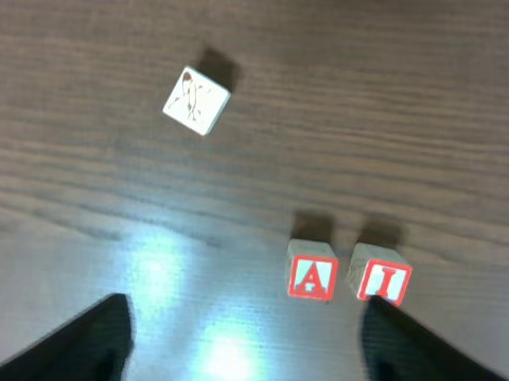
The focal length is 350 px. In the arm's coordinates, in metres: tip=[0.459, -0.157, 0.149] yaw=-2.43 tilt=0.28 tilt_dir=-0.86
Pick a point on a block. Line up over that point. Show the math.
Block: at (196, 101)
Spot straight below the gripper: (242, 199)
Offset right in the picture ~ -0.027 m
Offset up in the picture ~ 0.067 m
Picture right, in the arm's axes = (cos(yaw), sin(yaw)) = (cos(-2.43), sin(-2.43)) = (-0.757, -0.653)
Picture up, in the arm's axes = (-sin(yaw), cos(yaw)) = (0.653, -0.757)
Move = offset right * picture right + offset up * picture up = -0.027 * (-0.757, -0.653) + 0.067 * (0.653, -0.757) = (0.064, -0.033) m
New position = tip + move = (0.459, -0.157) + (0.064, -0.033) = (0.523, -0.190) m
Distance to move = sqrt(0.064**2 + (-0.033)**2) = 0.072 m
Already lined up (within 0.02 m)? 0.072 >= 0.02, so no
